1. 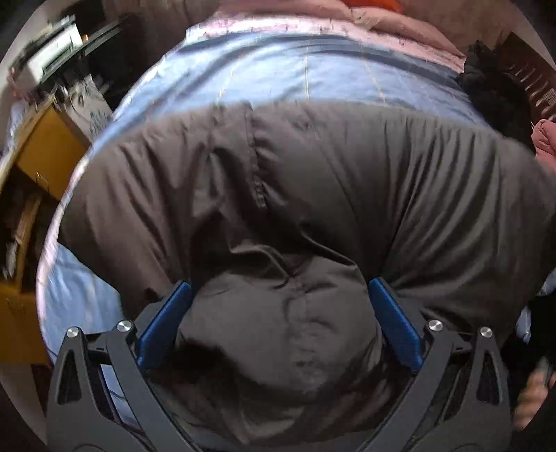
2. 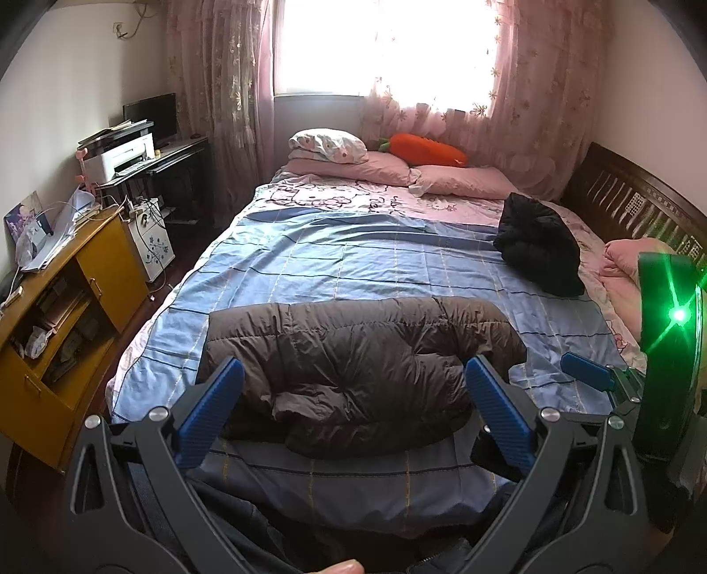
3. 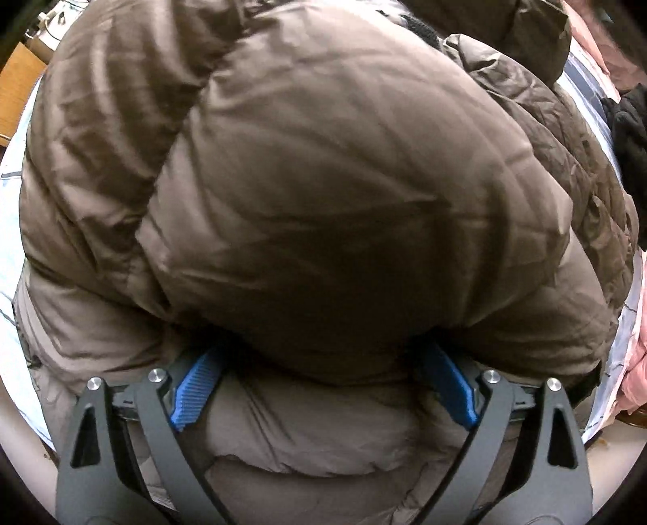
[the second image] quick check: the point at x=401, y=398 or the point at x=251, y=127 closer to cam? The point at x=401, y=398
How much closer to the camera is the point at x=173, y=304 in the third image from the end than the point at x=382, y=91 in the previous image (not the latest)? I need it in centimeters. 126.9 centimeters
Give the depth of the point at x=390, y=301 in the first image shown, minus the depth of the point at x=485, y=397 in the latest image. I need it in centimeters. 2.0 centimeters
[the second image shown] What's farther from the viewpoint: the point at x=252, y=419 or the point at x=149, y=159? The point at x=149, y=159
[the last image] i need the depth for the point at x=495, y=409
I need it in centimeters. 5.4 centimeters
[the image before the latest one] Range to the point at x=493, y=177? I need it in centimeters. 143.7 centimeters
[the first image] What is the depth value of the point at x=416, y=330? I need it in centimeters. 6.4 centimeters
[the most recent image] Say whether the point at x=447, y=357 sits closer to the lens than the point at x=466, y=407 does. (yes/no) No
